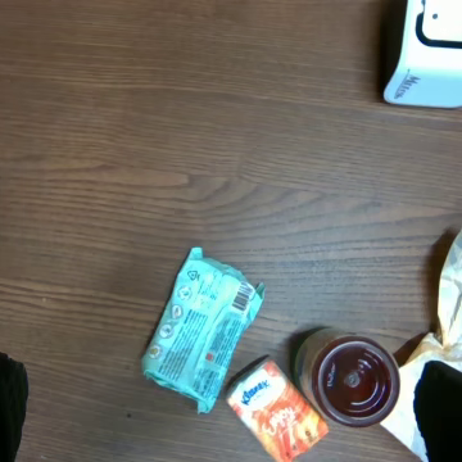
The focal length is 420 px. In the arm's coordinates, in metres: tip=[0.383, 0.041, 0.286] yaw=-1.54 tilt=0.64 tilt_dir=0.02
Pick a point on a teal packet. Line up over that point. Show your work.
Teal packet: at (213, 303)
Going straight down, the gripper lands at: (212, 328)
Offset right in the picture ≈ 0.001 m
Offset up in the picture ≈ 0.022 m
Picture right, in the arm's axes = (cos(yaw), sin(yaw)) = (cos(-1.54), sin(-1.54)) = (0.031, -1.000)
Picture up, in the arm's axes = (-sin(yaw), cos(yaw)) = (1.000, 0.031)
Move = offset right × picture right + offset up × picture up = 0.001 × (0.031, -1.000) + 0.022 × (1.000, 0.031) = (0.022, 0.000) m
New position = tip + move = (0.383, 0.041) + (0.022, 0.000) = (0.405, 0.041) m
Distance to move = √(0.022² + 0.000²) = 0.022 m
Lined up to begin with (within 0.02 m)? 0.022 ≥ 0.02, so no
